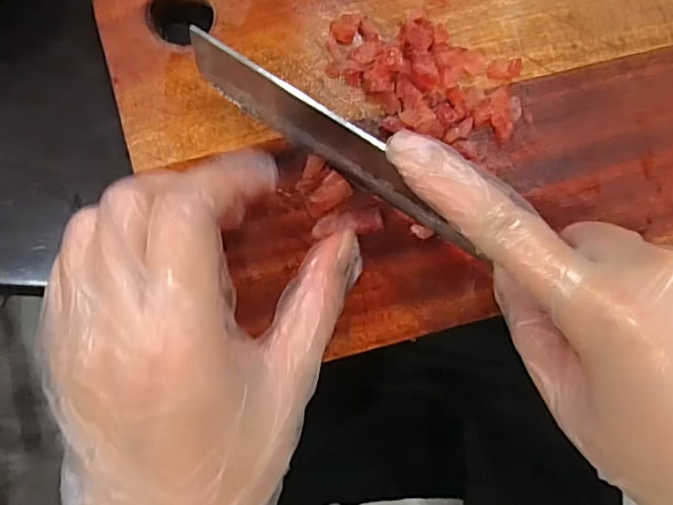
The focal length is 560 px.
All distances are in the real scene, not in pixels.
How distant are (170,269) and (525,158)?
0.495 ft

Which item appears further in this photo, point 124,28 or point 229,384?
point 124,28

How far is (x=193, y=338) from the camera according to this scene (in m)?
0.169

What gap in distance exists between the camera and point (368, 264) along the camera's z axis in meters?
0.232

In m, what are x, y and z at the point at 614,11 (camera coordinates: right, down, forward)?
(0.122, -0.106, 0.235)

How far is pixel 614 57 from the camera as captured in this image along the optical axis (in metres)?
0.236

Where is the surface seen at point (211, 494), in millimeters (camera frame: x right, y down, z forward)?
(-38, 73, 180)

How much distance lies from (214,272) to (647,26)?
0.213m

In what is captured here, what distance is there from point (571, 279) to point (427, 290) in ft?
0.256

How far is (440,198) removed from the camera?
0.577 feet

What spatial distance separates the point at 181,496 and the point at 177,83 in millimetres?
150

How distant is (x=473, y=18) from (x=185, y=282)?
0.162 meters

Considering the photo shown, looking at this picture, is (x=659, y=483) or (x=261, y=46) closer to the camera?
(x=659, y=483)

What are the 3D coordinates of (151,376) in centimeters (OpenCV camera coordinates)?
(-5.3, 3.5, 16.8)

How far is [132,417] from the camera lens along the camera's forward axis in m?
0.172

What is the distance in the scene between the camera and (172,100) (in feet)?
0.737

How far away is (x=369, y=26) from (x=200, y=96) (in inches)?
2.94

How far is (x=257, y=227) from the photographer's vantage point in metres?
0.230

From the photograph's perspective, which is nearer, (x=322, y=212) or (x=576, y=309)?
(x=576, y=309)

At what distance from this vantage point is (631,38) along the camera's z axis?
0.776ft

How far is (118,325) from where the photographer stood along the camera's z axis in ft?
0.552
